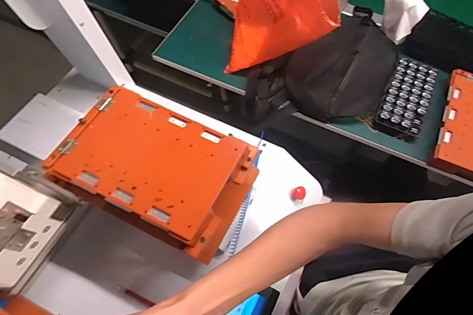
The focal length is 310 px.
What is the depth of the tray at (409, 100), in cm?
69.2
